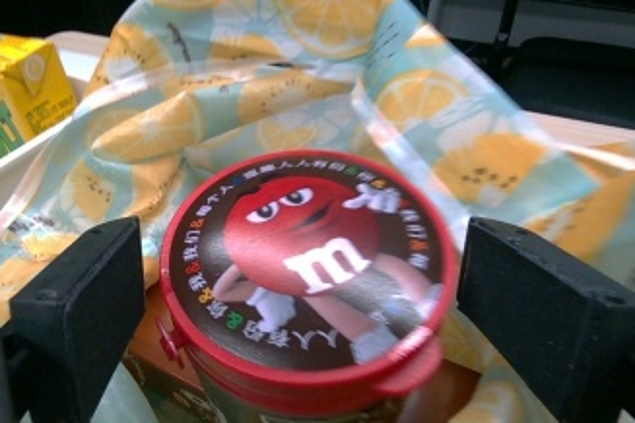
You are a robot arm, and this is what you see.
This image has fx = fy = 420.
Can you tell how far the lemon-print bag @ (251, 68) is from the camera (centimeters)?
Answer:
Roughly 18.2 cm.
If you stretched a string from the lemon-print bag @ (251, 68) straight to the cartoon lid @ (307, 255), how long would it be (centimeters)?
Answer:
Roughly 11.0 cm.
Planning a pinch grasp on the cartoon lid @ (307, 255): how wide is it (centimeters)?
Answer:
Roughly 5.8 cm.
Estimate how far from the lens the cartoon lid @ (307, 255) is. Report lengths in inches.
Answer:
Roughly 4.0 in.
